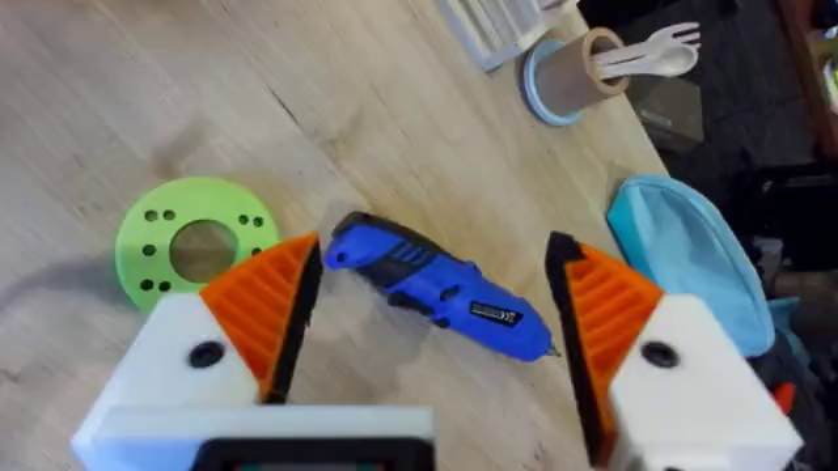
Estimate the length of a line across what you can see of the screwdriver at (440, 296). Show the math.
True span ≈ 4.9 cm
Edge pixels: (428, 319), (460, 261)
Span in the image = sqrt((460 - 428)^2 + (319 - 261)^2) = 66 px
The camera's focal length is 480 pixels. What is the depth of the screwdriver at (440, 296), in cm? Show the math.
Depth = focal length * true span / span in the image = 480 * 4.9 / 66 = 35.6 cm
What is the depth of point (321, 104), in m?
0.338
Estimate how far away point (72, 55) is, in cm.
26.4
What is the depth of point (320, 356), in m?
0.329
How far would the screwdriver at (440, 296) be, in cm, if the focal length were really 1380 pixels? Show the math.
Depth = focal length * true span / span in the image = 1380 * 4.9 / 66 = 102.5 cm
